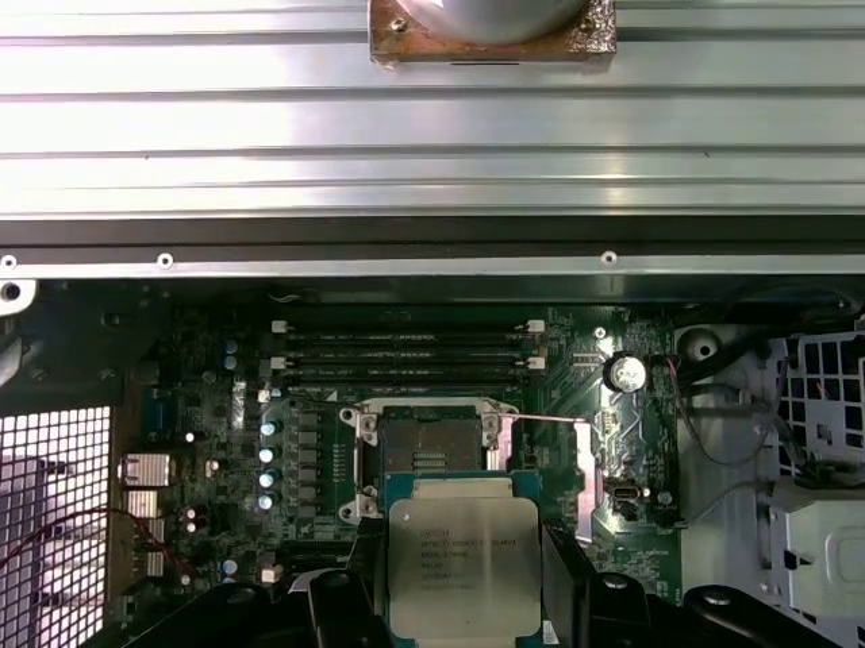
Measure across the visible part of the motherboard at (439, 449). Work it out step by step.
Actual size ≈ 30.4 cm
Endpoints: (137, 445), (676, 453)
Size in pixels = √((676 − 137)² + (453 − 445)²) = 539 px
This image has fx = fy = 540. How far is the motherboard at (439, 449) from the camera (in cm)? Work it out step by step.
Distance from the camera = focal length × actual size / size in pixels = 540 × 30.4 / 539 = 30.5 cm
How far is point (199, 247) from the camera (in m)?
0.166
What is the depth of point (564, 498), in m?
0.304
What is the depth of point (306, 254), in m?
0.165
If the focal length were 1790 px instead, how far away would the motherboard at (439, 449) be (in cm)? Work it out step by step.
Distance from the camera = focal length × actual size / size in pixels = 1790 × 30.4 / 539 = 101.0 cm
